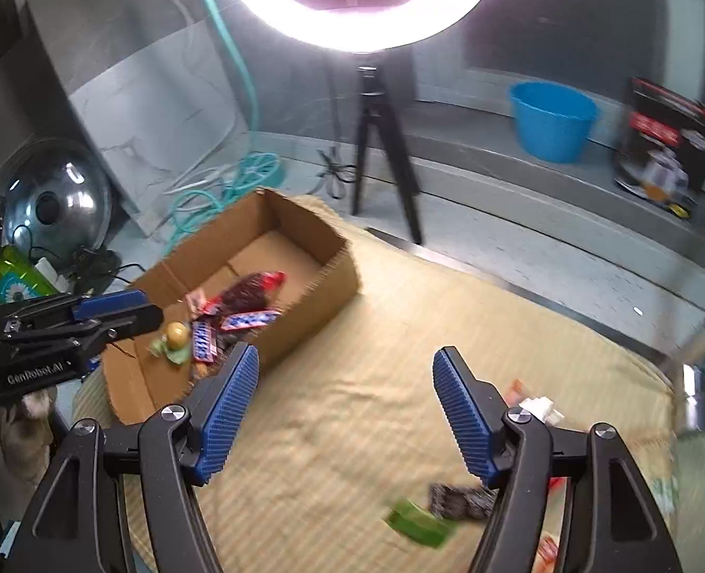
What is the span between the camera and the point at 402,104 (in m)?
0.438

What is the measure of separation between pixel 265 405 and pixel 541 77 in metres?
0.508

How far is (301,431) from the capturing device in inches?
9.51

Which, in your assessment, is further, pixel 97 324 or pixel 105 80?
pixel 105 80

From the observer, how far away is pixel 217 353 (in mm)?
283

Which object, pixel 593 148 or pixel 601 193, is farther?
pixel 593 148

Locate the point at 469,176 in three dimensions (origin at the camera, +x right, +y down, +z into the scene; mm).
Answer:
(149, -137, 372)

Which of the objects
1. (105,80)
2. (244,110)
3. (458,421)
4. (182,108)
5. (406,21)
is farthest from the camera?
(244,110)

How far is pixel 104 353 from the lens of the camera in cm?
25.2

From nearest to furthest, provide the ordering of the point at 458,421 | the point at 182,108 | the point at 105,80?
the point at 458,421, the point at 105,80, the point at 182,108

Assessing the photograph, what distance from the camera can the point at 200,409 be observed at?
7.7 centimetres

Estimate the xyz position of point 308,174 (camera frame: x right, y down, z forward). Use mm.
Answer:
(-75, -193, 531)

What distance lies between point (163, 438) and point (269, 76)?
568 mm

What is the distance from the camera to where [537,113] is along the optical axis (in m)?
0.260

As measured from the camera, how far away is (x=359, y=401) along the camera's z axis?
0.248 metres

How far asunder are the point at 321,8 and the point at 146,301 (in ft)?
0.943

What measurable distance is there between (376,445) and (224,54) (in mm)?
667

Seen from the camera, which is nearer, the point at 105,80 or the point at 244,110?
the point at 105,80

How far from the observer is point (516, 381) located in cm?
22.8

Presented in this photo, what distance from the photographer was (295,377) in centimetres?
27.1

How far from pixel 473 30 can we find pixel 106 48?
583mm

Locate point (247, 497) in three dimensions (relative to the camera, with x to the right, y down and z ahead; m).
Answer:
(-0.083, 0.173, 0.212)

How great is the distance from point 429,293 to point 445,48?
1.188 ft
